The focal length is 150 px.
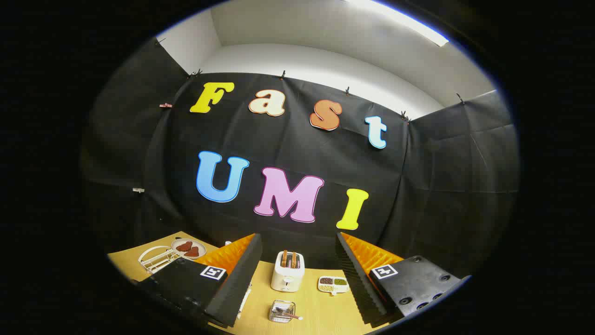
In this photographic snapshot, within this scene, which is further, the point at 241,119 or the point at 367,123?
the point at 367,123

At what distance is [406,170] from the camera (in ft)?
3.109

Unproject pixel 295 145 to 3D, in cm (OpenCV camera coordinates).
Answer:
(-3.2, -18.2, 86.3)

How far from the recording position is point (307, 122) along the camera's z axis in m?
0.886

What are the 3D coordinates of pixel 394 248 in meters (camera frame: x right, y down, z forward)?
(0.649, 0.599, 0.792)

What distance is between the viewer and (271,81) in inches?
34.99

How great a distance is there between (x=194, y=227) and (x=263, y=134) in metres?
0.825

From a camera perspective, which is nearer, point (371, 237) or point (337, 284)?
point (337, 284)

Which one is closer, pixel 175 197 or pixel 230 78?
pixel 175 197

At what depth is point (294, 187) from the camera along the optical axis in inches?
33.07

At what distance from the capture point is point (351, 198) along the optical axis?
2.879 ft

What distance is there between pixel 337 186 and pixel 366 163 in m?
0.262

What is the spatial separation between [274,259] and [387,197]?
0.876 m

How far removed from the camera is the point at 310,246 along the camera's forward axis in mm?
818

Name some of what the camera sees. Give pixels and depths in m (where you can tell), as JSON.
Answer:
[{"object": "white wire dish rack", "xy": [155, 258]}, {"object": "light wooden tabletop", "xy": [321, 307]}, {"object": "plate", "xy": [188, 248], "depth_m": 0.543}, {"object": "toaster", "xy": [287, 271], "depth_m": 0.466}, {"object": "small clear basket", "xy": [281, 311]}]

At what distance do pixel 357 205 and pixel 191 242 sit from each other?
1.043m

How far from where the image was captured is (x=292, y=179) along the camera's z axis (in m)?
0.843

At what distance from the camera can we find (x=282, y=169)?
842mm
